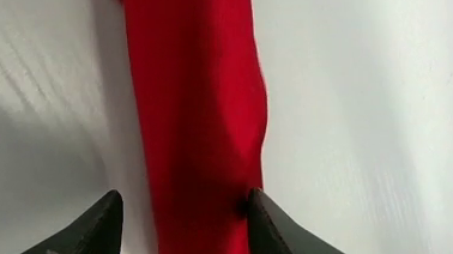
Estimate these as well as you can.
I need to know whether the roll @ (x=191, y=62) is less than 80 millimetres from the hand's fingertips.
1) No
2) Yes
2)
